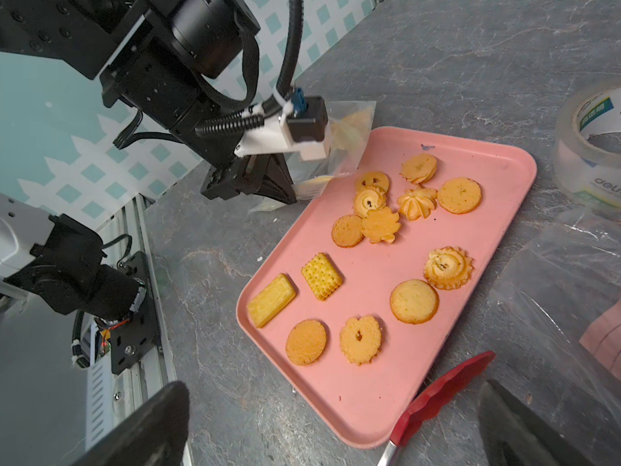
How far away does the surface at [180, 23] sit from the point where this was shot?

9.3 in.

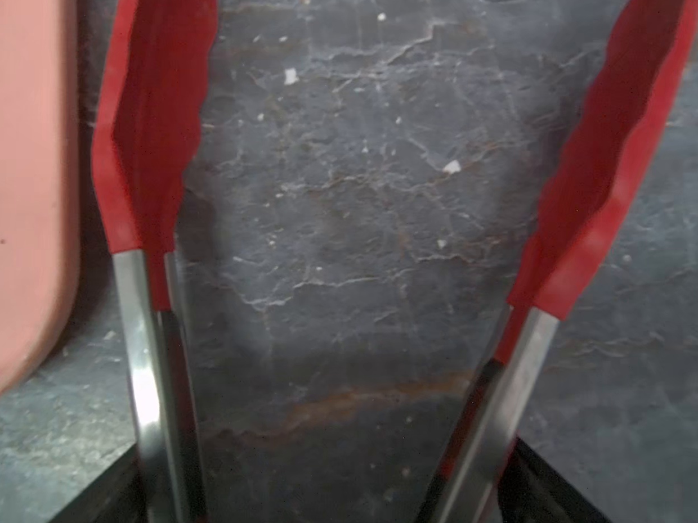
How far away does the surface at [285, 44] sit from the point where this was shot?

4.3 in.

